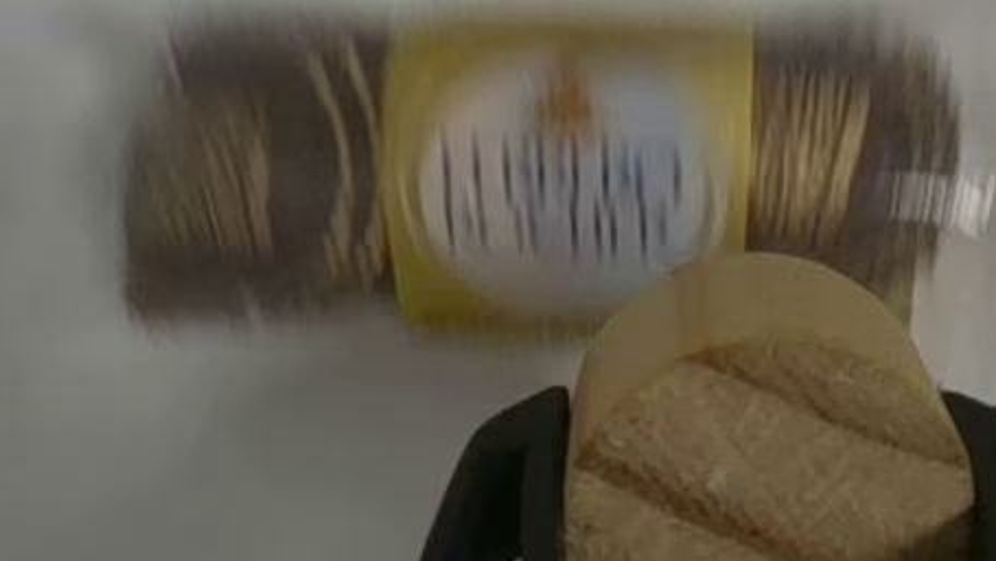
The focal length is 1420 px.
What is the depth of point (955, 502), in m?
0.11
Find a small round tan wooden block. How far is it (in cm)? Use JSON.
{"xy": [767, 478], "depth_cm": 11.0}
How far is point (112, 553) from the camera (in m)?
0.20
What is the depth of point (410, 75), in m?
0.16
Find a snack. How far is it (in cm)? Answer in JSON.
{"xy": [554, 147], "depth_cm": 16.3}
